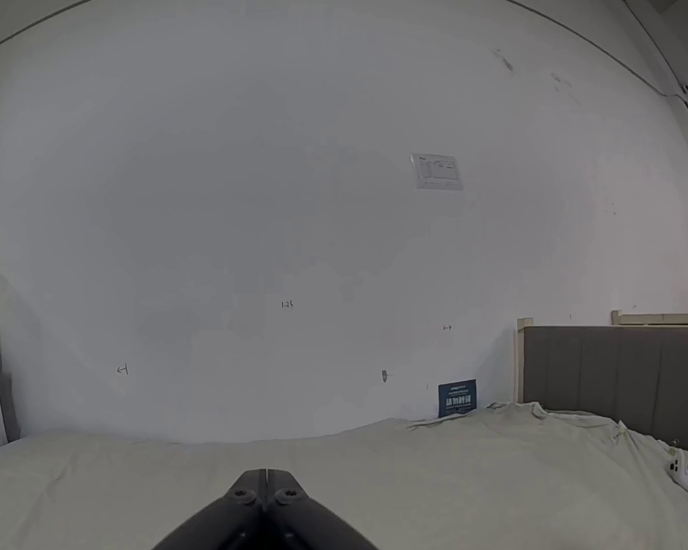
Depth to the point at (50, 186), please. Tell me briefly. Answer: Relative to the camera, the point at (50, 186) sits at a depth of 39.9 inches.
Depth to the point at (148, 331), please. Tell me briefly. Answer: Relative to the camera, the point at (148, 331) sits at a depth of 39.9 inches.
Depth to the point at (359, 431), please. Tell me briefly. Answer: Relative to the camera, the point at (359, 431) sits at a depth of 40.3 inches.
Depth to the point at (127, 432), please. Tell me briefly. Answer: Relative to the camera, the point at (127, 432) sits at a depth of 36.3 inches.
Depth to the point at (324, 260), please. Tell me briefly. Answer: Relative to the camera, the point at (324, 260) sits at a depth of 46.6 inches.
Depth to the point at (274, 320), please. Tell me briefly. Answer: Relative to the camera, the point at (274, 320) sits at a depth of 43.8 inches.
